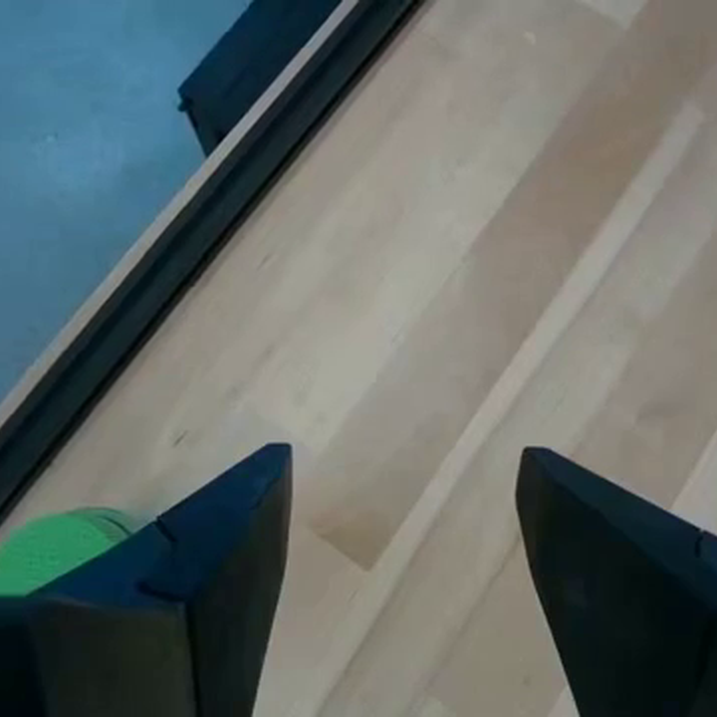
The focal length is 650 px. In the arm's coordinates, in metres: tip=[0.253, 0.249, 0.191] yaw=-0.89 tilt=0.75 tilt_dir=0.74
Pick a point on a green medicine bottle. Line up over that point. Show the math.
Green medicine bottle: at (58, 552)
Where the gripper would land: (400, 574)
Offset right in the picture ≈ -0.106 m
Offset up in the picture ≈ 0.000 m
Picture right, in the arm's axes = (cos(yaw), sin(yaw)) = (cos(-0.89), sin(-0.89)) = (0.629, -0.777)
Picture up, in the arm's axes = (-sin(yaw), cos(yaw)) = (0.777, 0.629)
Move = offset right × picture right + offset up × picture up = -0.106 × (0.629, -0.777) + 0.000 × (0.777, 0.629) = (-0.067, 0.082) m
Goal = tip + move = (0.253, 0.249) + (-0.067, 0.082) = (0.186, 0.331) m
Distance to move = √((-0.067)² + 0.082²) = 0.106 m
Already lined up (within 0.02 m)? 0.106 ≥ 0.02, so no
